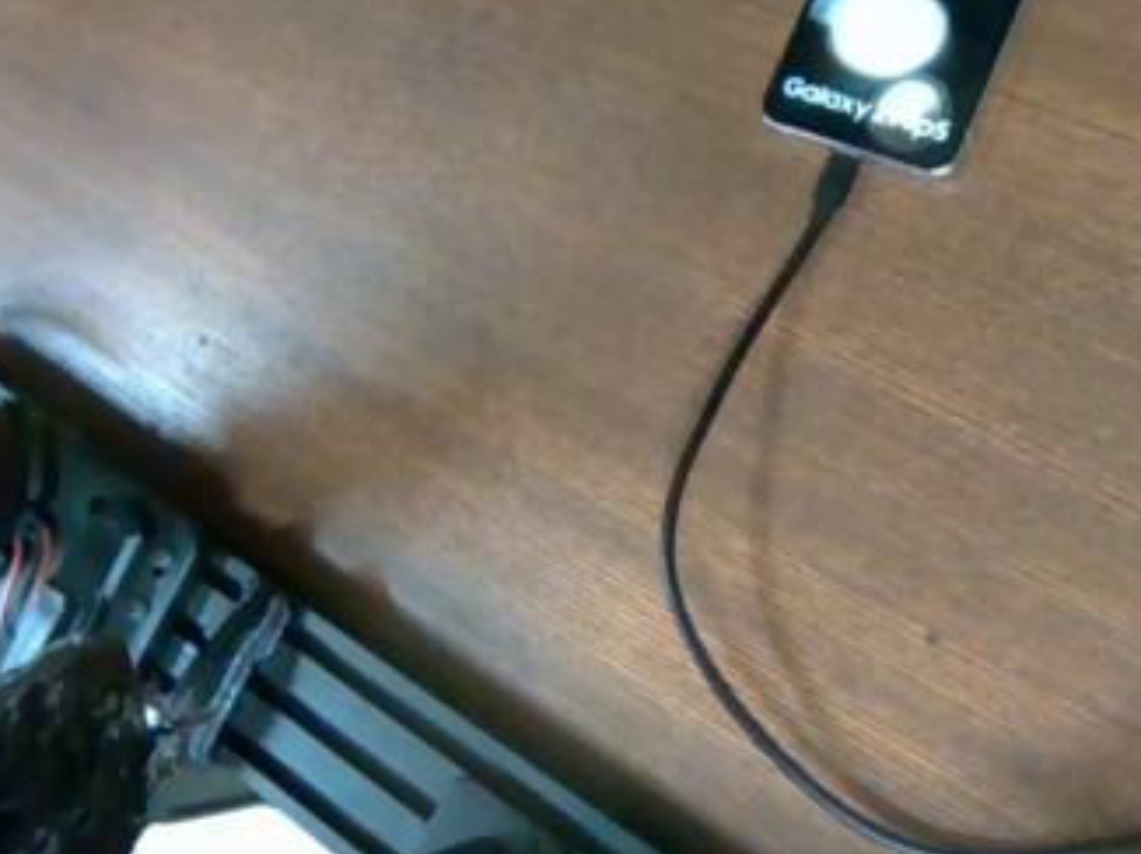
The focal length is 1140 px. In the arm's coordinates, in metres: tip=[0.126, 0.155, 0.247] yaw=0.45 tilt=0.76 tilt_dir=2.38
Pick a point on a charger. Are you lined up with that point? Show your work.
Charger: at (834, 187)
Spot straight below the gripper: (980, 635)
Offset right in the picture ~ -0.040 m
Offset up in the picture ~ 0.144 m
Picture right, in the arm's axes = (cos(yaw), sin(yaw)) = (cos(0.45), sin(0.45)) = (0.900, 0.435)
Picture up, in the arm's axes = (-sin(yaw), cos(yaw)) = (-0.435, 0.900)
Move = offset right * picture right + offset up * picture up = -0.040 * (0.900, 0.435) + 0.144 * (-0.435, 0.900) = (-0.099, 0.112) m
Target = tip + move = (0.126, 0.155) + (-0.099, 0.112) = (0.027, 0.267) m
Length of the move = sqrt((-0.099)**2 + 0.112**2) = 0.149 m
Lined up (within 0.02 m)? 0.149 >= 0.02, so no
